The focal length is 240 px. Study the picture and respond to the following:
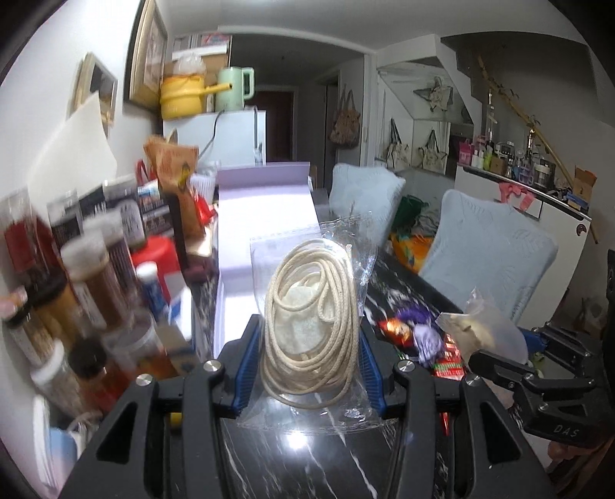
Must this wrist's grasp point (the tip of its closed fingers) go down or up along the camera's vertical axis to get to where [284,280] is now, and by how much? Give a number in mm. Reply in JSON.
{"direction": "up", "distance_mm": 25}

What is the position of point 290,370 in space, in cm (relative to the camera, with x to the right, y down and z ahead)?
(-0.7, 4.8, 9.3)

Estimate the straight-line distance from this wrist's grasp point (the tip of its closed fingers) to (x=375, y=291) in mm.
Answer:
396

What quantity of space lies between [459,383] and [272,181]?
562mm

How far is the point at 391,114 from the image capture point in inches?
73.45

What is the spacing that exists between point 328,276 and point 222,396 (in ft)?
0.225

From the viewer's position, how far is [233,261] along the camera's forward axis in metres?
0.454

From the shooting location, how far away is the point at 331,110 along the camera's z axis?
2725 mm

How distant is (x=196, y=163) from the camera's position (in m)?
0.398

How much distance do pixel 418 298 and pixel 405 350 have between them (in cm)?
16.3

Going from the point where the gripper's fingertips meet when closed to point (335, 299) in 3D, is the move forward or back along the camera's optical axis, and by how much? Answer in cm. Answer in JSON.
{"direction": "back", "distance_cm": 2.9}

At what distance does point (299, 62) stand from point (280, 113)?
143.6 centimetres

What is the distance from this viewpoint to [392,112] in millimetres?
1859

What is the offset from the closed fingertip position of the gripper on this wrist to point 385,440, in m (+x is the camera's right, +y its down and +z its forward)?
(0.097, 0.186, 0.084)

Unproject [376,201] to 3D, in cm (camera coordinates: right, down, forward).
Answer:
(27.2, -22.5, 86.8)

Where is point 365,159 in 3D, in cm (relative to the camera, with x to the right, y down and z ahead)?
(54.3, -92.7, 198.5)

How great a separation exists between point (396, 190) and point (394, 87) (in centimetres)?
182.9

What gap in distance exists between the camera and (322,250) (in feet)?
0.388

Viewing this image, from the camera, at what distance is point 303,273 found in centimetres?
11.5

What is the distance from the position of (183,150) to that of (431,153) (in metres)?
2.604

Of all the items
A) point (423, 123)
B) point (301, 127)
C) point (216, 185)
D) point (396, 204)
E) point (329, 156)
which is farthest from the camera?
point (301, 127)

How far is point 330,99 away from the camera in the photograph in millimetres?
2684

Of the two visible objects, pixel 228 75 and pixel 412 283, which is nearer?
pixel 412 283

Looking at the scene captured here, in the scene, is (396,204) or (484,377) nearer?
(484,377)

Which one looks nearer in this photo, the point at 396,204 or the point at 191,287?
the point at 191,287

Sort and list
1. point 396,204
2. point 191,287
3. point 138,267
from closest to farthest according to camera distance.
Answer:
point 138,267 → point 191,287 → point 396,204

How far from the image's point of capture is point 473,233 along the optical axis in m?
0.613
